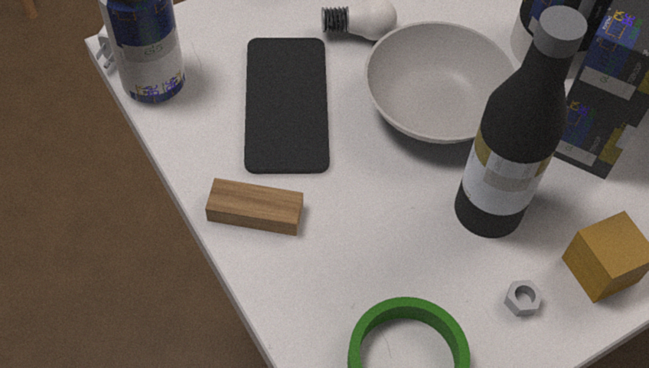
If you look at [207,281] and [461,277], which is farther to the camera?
[207,281]

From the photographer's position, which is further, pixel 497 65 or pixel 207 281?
pixel 207 281

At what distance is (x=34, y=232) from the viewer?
1.60 metres

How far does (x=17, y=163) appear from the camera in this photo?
168.4 centimetres

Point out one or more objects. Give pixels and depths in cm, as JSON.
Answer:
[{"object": "block", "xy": [608, 256], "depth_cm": 62.3}, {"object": "bottle", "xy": [520, 129], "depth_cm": 55.9}]

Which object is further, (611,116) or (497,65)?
(497,65)

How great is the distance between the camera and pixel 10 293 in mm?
1524

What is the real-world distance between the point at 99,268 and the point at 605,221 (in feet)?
3.76

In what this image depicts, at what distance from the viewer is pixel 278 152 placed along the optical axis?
71.2 cm

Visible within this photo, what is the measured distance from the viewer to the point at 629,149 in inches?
29.05

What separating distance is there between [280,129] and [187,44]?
0.478ft

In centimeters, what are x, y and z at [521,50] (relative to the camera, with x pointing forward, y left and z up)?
(78.0, -19.4, 13.1)

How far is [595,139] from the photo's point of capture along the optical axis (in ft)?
2.25

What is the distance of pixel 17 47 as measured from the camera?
1858 mm

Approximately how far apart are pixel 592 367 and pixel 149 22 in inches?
45.43

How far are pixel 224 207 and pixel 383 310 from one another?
160mm

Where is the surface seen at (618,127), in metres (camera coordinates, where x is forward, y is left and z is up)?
(0.661, -0.245, 0.047)

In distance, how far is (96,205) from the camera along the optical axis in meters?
1.64
